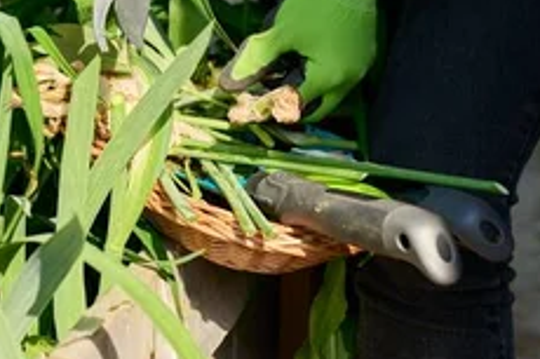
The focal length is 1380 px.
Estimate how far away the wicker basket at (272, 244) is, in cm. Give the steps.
Edges: (151, 193), (352, 255)
Real span across the view ≈ 16.4 cm
Span in the image = √((352 - 151)² + (255 - 193)²) = 210 px
Distance = focal length × real span / span in the image = 1380 × 16.4 / 210 = 107.8 cm
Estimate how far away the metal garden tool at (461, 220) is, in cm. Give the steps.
Edges: (400, 192), (513, 253)
Real span across the view ≈ 9.7 cm
Span in the image = √((513 - 400)² + (253 - 192)²) = 128 px
Distance = focal length × real span / span in the image = 1380 × 9.7 / 128 = 104.6 cm
